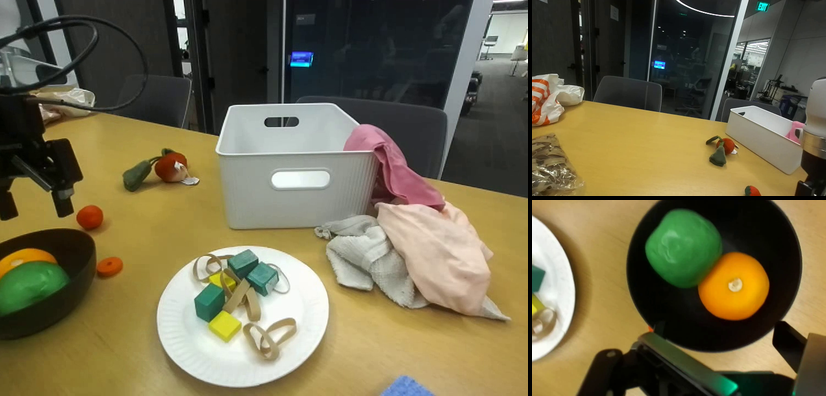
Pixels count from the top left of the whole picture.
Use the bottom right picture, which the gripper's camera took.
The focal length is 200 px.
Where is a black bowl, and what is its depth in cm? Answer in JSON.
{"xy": [671, 309], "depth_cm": 25.9}
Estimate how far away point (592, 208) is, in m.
0.280
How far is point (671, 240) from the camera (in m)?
0.181
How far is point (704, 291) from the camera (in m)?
0.221
